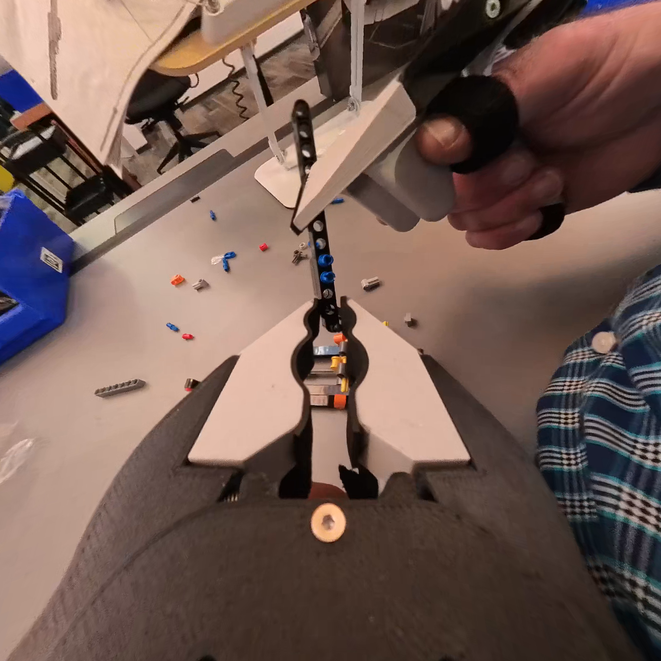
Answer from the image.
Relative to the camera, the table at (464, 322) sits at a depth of 21.0 cm.
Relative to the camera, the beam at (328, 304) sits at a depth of 13.8 cm.
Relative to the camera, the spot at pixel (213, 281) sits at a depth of 33.6 cm.
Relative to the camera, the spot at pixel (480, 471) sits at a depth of 6.1 cm.
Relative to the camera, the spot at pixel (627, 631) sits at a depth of 6.4 cm.
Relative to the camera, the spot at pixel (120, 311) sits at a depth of 36.5 cm.
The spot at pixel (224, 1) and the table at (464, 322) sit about 32.6 cm from each other.
